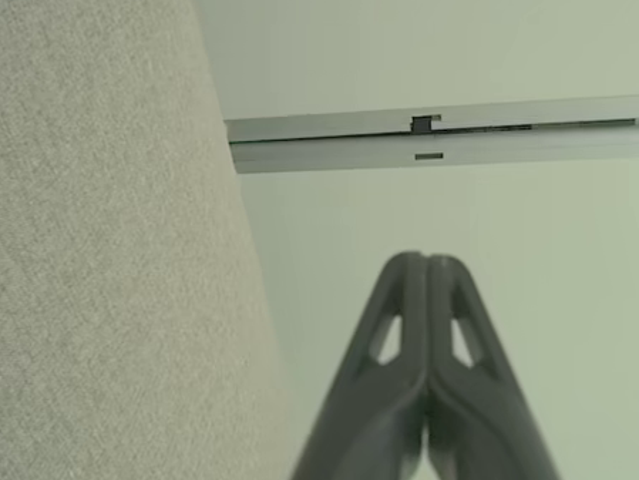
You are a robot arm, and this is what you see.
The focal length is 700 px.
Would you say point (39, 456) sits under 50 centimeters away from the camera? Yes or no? Yes.
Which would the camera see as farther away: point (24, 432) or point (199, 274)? point (199, 274)
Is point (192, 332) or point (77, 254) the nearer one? point (77, 254)
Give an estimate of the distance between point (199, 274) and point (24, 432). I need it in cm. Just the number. 16.4
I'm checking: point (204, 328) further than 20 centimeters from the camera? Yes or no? Yes.
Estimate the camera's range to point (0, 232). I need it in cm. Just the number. 23.5
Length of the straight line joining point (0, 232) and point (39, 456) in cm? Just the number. 7.9
